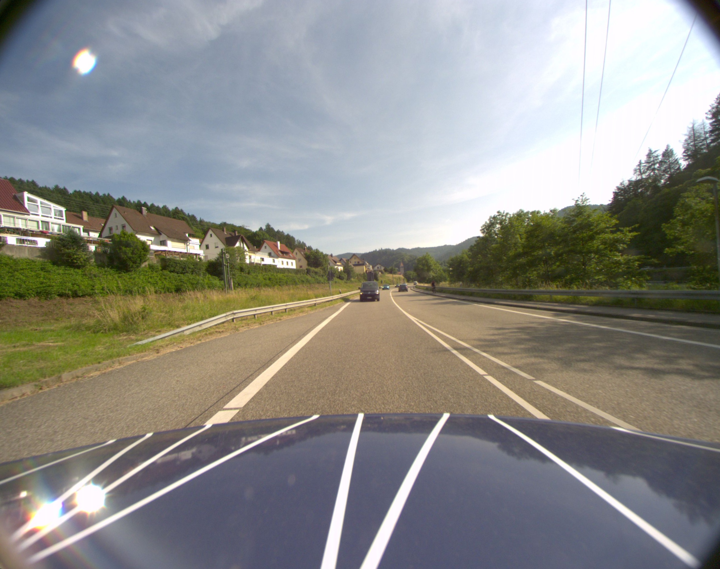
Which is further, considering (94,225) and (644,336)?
(94,225)

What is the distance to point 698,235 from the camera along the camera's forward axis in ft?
49.0

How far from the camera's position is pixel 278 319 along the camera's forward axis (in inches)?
495

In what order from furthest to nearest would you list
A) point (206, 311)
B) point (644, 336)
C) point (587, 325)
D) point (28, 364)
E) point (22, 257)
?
point (22, 257) > point (206, 311) > point (587, 325) > point (644, 336) > point (28, 364)

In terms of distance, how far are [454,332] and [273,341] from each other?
6.00 meters

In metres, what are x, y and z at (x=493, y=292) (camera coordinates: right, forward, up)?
(10.27, 19.66, -0.45)

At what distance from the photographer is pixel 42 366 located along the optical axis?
5.02m

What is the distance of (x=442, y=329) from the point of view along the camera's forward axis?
9258mm

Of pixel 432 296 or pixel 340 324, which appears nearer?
pixel 340 324

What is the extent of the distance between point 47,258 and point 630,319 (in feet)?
144

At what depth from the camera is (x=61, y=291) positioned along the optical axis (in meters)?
21.4

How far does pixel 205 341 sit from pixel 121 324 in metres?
3.19

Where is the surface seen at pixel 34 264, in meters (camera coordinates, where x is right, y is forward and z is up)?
(-30.25, 23.42, 2.16)

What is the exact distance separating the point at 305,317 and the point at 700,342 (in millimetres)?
13901

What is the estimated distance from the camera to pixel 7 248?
22532 millimetres

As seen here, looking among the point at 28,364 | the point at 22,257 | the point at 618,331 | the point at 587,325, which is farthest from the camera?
the point at 22,257

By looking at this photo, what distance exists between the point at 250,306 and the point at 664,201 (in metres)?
121

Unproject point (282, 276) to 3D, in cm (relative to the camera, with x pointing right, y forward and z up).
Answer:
(-1840, 5920, 257)

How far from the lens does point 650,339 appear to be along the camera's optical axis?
6.86 metres

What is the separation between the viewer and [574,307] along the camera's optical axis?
1253 cm

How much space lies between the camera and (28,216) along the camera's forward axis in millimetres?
31331

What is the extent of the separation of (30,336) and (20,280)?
21.0m

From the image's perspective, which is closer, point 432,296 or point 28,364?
point 28,364
